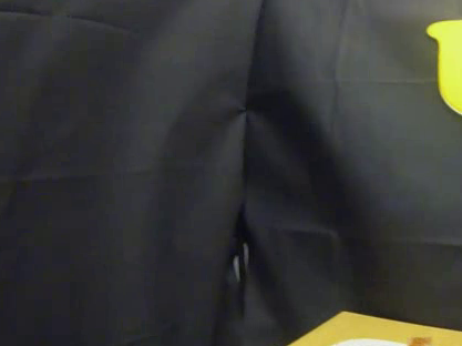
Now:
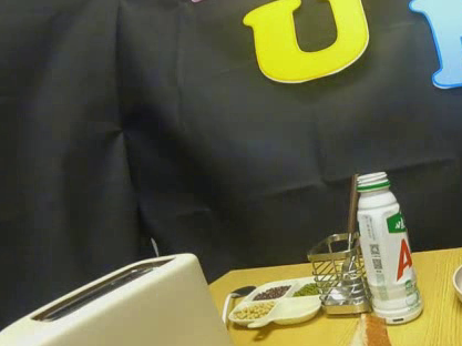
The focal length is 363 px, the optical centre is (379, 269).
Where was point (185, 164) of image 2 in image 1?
[321, 176]
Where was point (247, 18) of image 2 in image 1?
[432, 29]
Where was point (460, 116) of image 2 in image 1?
out of view
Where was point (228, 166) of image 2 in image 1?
[378, 195]
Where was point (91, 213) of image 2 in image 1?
[185, 201]
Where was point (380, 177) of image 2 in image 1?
out of view
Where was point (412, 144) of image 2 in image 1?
out of view
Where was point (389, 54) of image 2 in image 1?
out of view
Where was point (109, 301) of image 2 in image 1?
out of view
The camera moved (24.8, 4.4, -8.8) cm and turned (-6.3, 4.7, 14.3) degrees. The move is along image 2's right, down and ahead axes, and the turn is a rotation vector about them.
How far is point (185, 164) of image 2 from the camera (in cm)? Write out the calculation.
In image 1: (321, 176)
Lens distortion: too large to triangulate
Depth ≈ 79.2 cm
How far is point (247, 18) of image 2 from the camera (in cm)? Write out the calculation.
In image 1: (432, 29)
Lens distortion: too large to triangulate
Depth ≈ 65.6 cm
